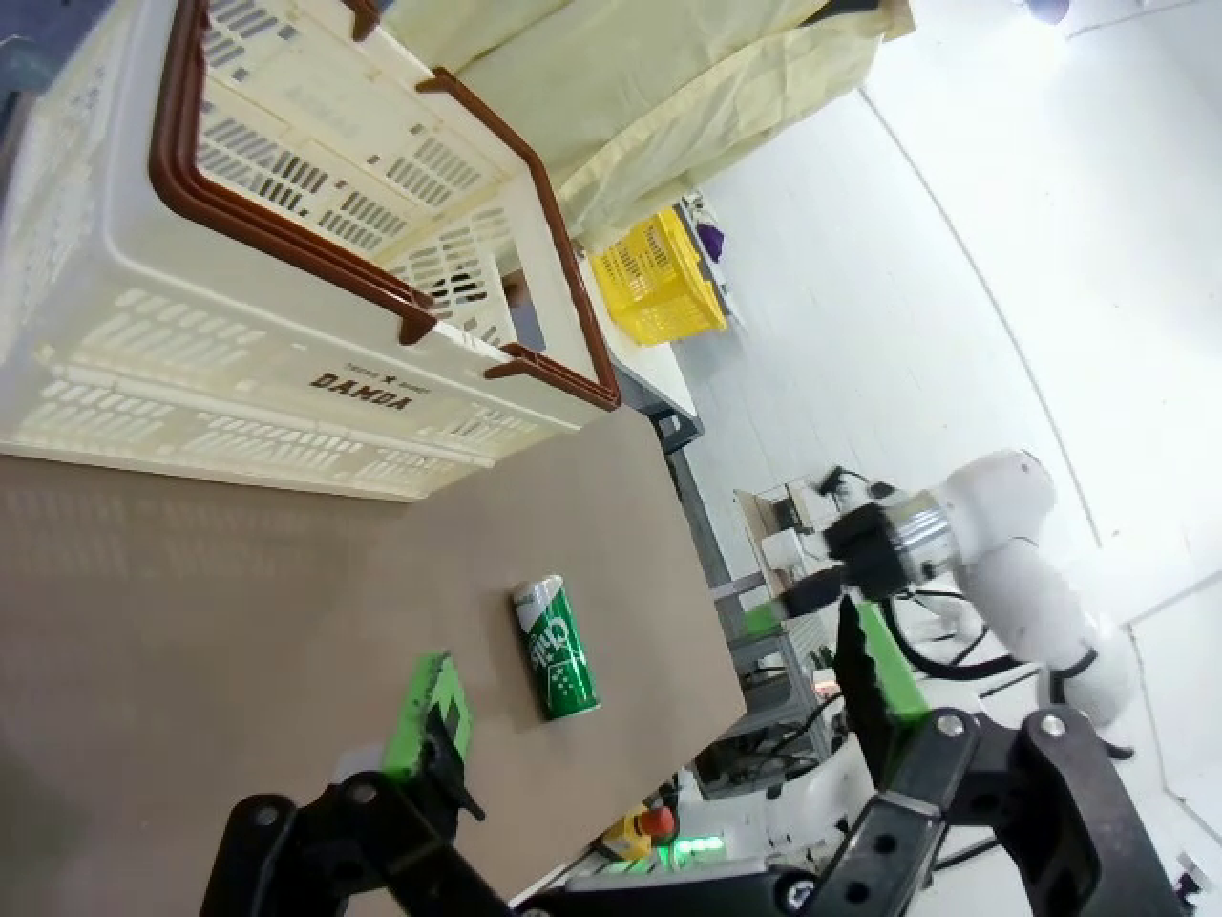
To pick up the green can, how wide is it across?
From the image, the width of the green can is estimated at 49 mm.

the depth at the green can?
The photo places the green can at a depth of 622 mm.

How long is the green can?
The estimated length of the green can is 129 mm.

